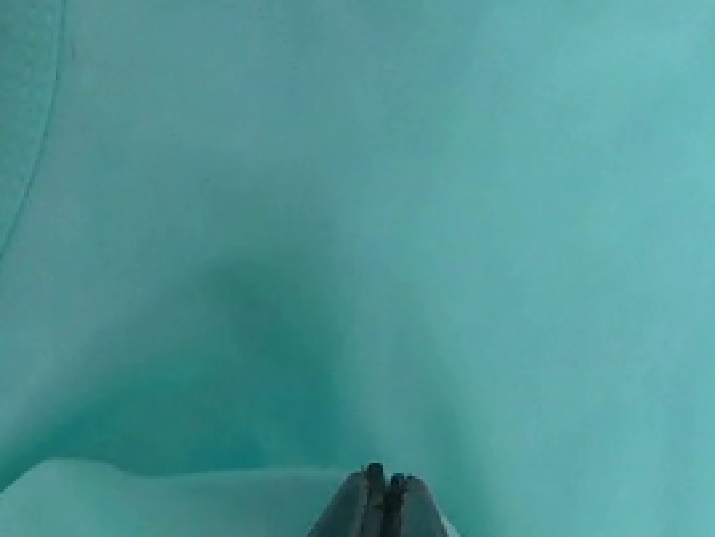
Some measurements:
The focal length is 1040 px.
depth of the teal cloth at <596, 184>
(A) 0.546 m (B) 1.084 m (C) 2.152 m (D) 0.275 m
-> (D)
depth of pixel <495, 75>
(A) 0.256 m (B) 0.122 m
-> (A)
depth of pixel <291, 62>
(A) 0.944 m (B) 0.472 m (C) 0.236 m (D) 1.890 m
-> (C)
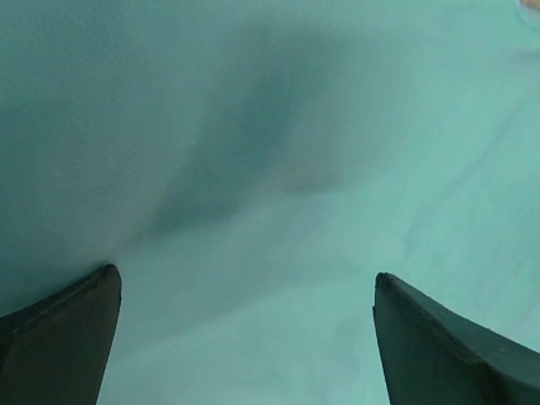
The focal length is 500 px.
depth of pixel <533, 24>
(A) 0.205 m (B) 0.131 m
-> (A)
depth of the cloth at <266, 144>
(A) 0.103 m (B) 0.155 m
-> (B)
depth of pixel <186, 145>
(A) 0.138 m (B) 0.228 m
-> (A)
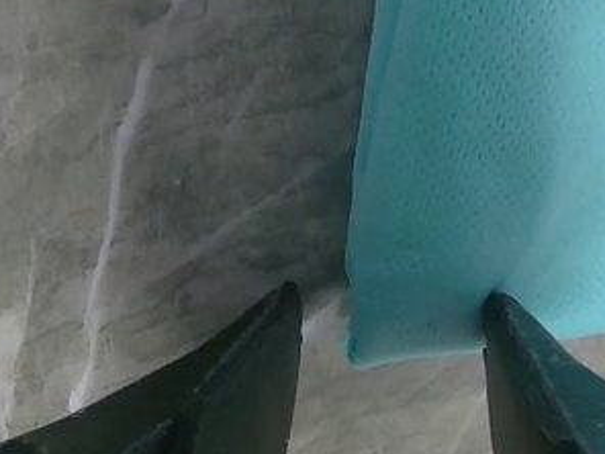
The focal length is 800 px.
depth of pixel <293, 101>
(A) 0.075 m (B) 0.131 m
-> (B)
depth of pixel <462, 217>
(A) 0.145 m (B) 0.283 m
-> (A)
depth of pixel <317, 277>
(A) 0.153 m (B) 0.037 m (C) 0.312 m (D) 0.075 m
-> (A)
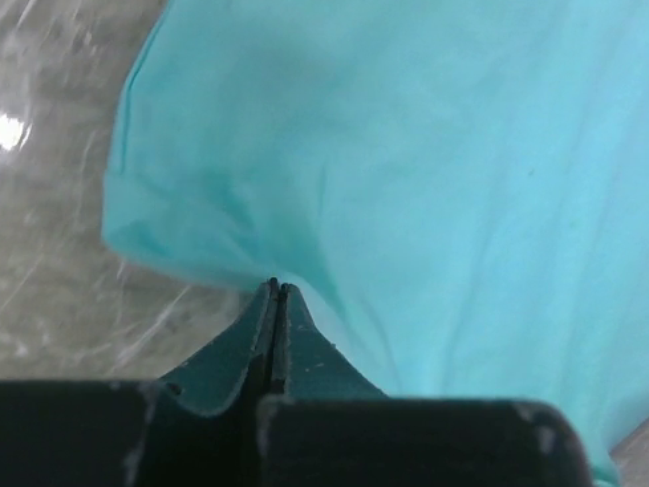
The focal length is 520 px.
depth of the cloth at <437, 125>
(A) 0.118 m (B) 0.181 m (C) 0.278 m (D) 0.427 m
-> (C)
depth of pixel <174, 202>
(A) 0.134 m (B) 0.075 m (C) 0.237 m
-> (C)
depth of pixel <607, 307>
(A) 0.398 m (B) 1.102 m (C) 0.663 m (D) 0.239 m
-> (A)
